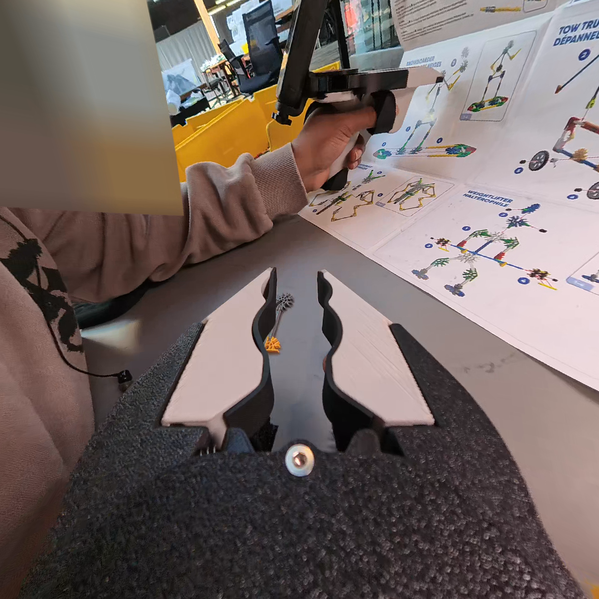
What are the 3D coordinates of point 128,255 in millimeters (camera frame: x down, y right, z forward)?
(-57, -219, 322)

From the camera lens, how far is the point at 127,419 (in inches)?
2.48

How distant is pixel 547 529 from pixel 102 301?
46.6 cm

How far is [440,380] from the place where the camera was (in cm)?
7.4

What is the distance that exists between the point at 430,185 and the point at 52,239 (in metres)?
0.438

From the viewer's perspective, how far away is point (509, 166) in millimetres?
257

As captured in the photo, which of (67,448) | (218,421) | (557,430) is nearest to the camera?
(218,421)

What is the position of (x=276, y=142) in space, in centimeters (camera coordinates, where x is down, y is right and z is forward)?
(-25.4, -3.7, 40.7)

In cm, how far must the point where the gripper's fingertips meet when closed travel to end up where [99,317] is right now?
34.0

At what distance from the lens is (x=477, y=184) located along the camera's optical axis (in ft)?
0.883

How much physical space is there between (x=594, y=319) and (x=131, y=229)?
427mm

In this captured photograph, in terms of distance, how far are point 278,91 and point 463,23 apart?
0.212m

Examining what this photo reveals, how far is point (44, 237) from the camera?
279mm

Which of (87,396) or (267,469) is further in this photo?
(87,396)

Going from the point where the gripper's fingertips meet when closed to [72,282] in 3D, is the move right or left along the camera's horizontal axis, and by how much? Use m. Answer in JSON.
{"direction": "left", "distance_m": 0.287}

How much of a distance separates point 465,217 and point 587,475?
210 millimetres

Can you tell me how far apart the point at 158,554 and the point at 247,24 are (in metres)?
4.462

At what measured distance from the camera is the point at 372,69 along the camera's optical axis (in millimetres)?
3628

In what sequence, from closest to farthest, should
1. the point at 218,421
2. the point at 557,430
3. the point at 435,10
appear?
the point at 218,421 < the point at 557,430 < the point at 435,10

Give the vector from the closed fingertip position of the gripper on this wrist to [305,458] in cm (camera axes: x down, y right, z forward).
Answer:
(4.8, 0.1, -9.9)

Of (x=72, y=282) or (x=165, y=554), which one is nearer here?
(x=165, y=554)

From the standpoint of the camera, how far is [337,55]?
15.624 ft

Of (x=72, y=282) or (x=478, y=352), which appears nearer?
(x=478, y=352)

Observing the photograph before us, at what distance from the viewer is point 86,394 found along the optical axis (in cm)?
25.4

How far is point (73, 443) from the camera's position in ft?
0.702

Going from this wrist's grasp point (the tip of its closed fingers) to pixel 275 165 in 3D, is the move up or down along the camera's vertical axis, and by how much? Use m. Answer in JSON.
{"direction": "up", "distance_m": 0.151}

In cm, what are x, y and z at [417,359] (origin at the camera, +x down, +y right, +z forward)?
(1.9, 3.8, 8.0)
